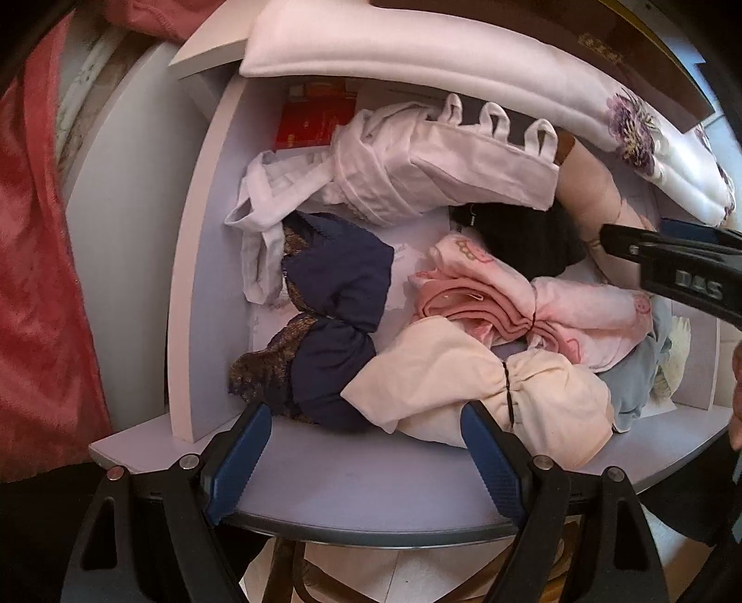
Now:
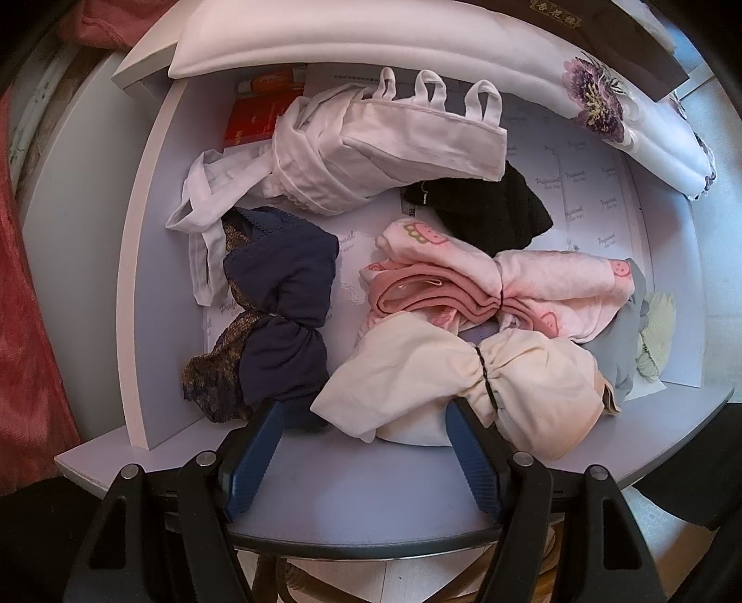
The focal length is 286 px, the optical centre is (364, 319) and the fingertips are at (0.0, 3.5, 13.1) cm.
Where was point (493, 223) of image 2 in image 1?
[532, 249]
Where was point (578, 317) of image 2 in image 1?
[598, 348]
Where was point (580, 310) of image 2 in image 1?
[601, 340]
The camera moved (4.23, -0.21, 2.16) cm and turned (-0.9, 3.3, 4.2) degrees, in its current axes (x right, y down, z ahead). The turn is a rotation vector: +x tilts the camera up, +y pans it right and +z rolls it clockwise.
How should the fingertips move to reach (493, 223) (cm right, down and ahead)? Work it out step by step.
Same point in image 1: (532, 249)
Lens distortion: too large to triangulate
Estimated depth ≈ 15.8 cm
Right of the camera ≈ 8.0 cm
Down from the camera ≈ -5.9 cm
Offset = (right, down, depth) - fingertips = (8.0, -5.9, 15.8) - (0.0, 3.5, 13.1) = (8.0, -9.4, 2.7) cm
Would the fingertips close on that exact spot? no
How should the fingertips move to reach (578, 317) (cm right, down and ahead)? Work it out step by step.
Same point in image 1: (598, 348)
Lens distortion: too large to triangulate
Estimated depth ≈ 15.2 cm
Right of the camera ≈ 14.3 cm
Down from the camera ≈ -0.1 cm
Offset = (right, down, depth) - fingertips = (14.3, -0.1, 15.2) - (0.0, 3.5, 13.1) = (14.3, -3.6, 2.1) cm
Would the fingertips close on that exact spot? no
